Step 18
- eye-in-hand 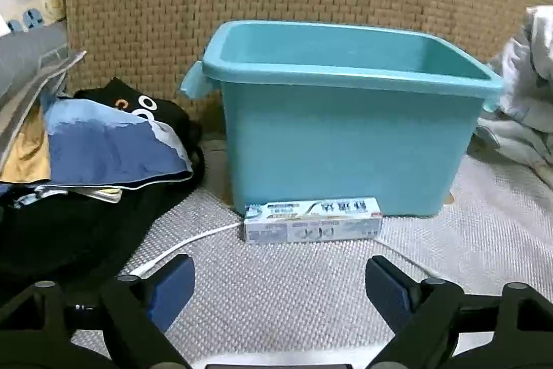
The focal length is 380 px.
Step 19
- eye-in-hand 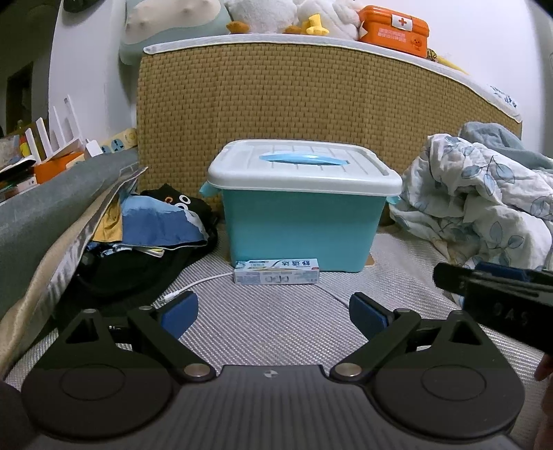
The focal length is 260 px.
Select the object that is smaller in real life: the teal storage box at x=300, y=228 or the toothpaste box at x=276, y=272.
toothpaste box
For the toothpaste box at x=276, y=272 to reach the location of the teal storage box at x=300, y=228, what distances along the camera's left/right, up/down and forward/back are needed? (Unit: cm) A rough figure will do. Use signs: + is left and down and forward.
[-3, -6, 0]
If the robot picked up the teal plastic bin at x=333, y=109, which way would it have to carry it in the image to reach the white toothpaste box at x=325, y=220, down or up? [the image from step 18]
down
